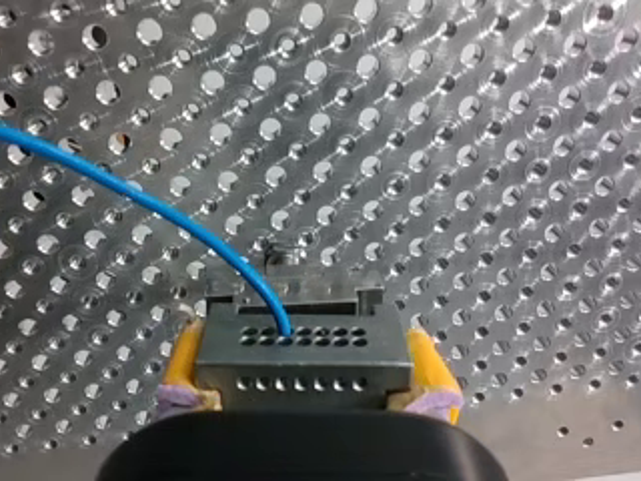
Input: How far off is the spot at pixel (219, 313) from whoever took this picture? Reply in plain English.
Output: The scene depth at the spot at pixel (219, 313) is 0.126m.
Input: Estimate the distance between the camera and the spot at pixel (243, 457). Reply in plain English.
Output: Relative to the camera, the spot at pixel (243, 457) sits at a depth of 0.082m.
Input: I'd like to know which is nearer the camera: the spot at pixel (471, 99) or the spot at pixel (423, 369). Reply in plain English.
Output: Of the spot at pixel (471, 99) and the spot at pixel (423, 369), the lower depth value goes to the spot at pixel (423, 369).
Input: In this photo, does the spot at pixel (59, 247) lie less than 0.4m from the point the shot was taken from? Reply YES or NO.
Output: YES
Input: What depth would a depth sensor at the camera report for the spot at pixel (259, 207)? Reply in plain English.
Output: The spot at pixel (259, 207) is at a depth of 0.258m.
